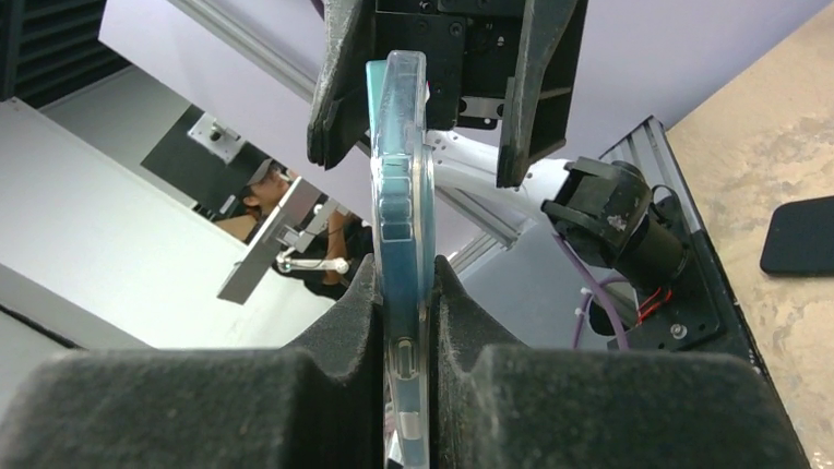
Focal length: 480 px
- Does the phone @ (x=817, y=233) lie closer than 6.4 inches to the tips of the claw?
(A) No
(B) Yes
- A
